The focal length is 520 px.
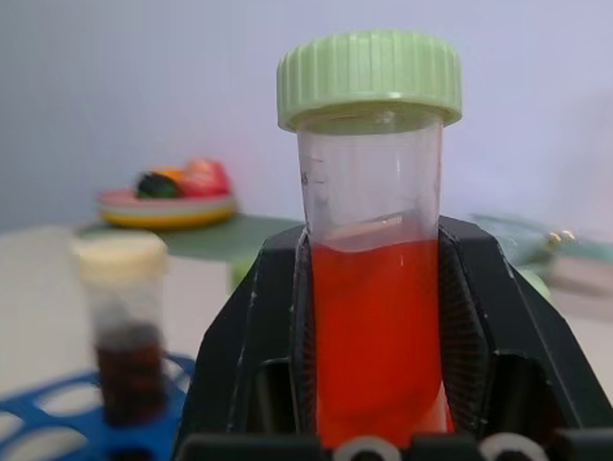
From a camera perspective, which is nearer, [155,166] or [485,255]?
[485,255]

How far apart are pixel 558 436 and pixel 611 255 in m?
0.445

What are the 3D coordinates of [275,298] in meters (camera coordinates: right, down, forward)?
(-0.004, 0.010, 0.075)

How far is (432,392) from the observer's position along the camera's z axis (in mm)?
89

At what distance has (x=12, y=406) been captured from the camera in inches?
9.15

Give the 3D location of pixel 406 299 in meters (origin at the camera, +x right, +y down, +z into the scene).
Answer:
(0.017, 0.012, 0.085)

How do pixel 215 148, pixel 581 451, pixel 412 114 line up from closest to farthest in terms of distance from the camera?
pixel 581 451
pixel 412 114
pixel 215 148

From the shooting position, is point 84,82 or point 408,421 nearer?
point 408,421

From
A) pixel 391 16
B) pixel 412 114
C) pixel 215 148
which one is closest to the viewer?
pixel 412 114

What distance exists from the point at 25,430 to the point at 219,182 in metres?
0.618

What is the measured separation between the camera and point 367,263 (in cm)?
8.5

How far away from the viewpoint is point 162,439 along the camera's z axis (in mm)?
209

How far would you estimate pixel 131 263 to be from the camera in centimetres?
20.3

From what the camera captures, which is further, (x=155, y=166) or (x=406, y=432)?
(x=155, y=166)

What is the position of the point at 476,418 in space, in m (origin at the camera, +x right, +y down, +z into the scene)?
(0.023, 0.025, 0.067)

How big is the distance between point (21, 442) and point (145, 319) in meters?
0.073

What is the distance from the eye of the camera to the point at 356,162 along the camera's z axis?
8.1cm

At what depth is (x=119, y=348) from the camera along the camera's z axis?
0.688 ft

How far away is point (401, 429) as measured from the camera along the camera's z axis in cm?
8.8

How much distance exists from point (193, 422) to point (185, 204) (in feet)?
2.279

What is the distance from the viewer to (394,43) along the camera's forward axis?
75mm

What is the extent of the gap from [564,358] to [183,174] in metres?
0.788
